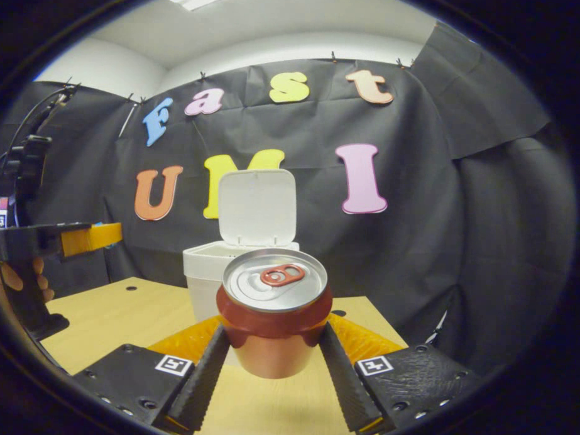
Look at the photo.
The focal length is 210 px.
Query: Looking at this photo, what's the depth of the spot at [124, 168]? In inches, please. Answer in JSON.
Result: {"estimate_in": 32.5}
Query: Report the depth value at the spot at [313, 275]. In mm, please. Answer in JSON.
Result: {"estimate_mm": 108}
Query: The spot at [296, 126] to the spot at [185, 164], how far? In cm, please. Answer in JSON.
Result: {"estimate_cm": 54.5}
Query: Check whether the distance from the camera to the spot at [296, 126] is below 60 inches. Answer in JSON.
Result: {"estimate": true}
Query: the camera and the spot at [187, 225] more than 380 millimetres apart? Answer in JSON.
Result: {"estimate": true}
